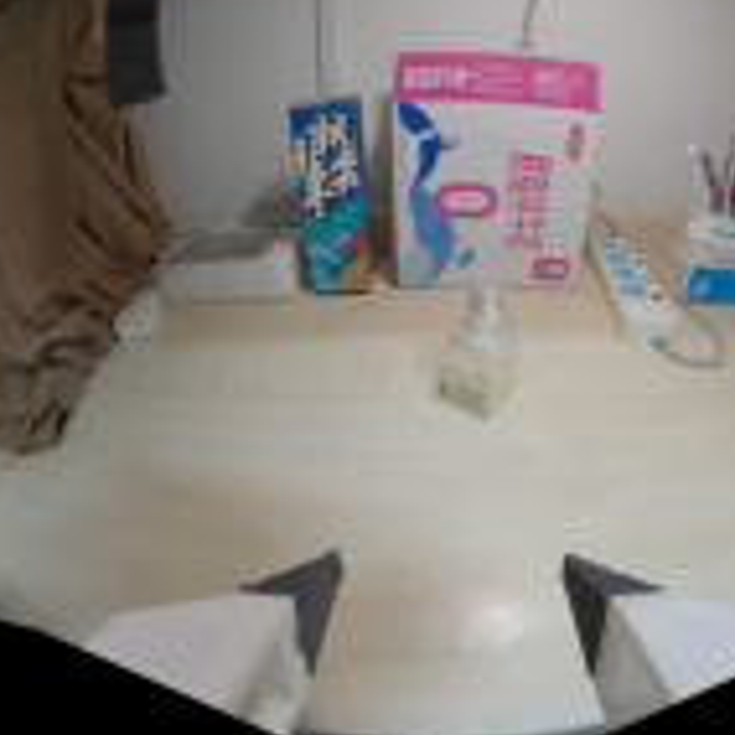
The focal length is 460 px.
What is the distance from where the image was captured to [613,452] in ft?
1.05

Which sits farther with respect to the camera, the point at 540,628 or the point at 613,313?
the point at 613,313

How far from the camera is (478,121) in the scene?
1.322 ft

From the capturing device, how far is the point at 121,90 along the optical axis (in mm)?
250

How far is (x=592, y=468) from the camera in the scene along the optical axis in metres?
0.31

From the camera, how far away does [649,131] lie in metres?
0.52

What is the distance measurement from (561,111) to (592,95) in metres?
0.04

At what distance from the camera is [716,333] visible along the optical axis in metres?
0.42

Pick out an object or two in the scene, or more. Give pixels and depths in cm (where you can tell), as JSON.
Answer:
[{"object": "pen holder", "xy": [732, 204], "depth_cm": 42.6}, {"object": "white box", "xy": [225, 261], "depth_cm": 54.2}, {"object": "blue carton", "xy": [328, 194], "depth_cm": 47.0}, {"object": "power strip", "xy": [634, 282], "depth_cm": 46.4}, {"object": "light wooden desk", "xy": [251, 473], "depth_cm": 35.3}, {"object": "small clear bottle", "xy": [478, 359]}]

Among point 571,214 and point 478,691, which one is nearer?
point 478,691

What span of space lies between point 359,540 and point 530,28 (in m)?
0.64

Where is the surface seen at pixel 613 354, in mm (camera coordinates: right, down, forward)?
(250, -12, 414)

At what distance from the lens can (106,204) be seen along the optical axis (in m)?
0.44

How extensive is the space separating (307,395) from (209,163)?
0.47 metres

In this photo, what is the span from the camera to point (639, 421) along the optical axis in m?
0.34

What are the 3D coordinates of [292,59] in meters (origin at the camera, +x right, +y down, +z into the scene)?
(-0.127, -0.439, 0.536)

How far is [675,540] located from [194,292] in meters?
0.60

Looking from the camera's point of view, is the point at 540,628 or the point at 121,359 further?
the point at 121,359
